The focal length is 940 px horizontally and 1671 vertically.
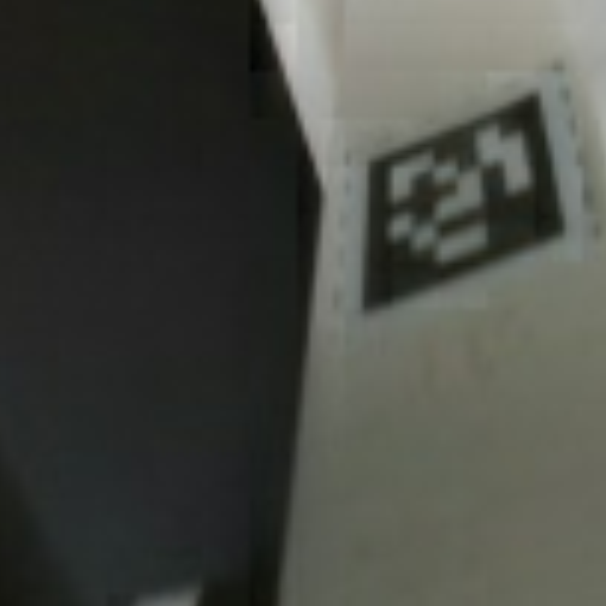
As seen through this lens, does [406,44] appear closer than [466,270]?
No

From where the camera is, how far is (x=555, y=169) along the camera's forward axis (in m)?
0.093

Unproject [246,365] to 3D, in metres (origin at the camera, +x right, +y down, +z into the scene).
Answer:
(-0.012, 0.007, 0.203)

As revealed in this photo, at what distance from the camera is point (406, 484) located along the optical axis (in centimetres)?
7.7

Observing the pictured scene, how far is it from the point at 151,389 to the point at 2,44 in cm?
4.9

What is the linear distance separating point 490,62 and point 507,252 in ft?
0.098

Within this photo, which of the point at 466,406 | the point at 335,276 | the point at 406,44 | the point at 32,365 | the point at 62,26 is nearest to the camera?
the point at 466,406

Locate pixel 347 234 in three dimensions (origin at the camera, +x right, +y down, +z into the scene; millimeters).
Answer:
(5, -4, 107)

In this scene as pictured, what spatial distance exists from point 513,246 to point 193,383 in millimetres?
125

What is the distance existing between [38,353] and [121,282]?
2.1 cm

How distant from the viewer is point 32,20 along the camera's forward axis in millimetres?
188

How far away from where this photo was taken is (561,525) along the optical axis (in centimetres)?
6.6

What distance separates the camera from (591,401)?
2.82 inches

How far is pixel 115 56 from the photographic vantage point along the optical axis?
188mm

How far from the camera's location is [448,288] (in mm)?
91

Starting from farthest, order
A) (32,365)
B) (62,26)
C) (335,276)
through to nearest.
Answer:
(32,365)
(62,26)
(335,276)

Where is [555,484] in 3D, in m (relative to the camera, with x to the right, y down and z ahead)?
(0.019, 0.008, 0.068)

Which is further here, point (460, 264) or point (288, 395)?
point (288, 395)

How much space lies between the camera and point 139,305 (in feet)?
0.664

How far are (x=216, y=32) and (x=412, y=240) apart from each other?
93mm

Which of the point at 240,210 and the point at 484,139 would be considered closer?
the point at 484,139

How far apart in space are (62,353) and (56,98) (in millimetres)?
32

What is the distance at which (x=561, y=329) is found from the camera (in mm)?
79
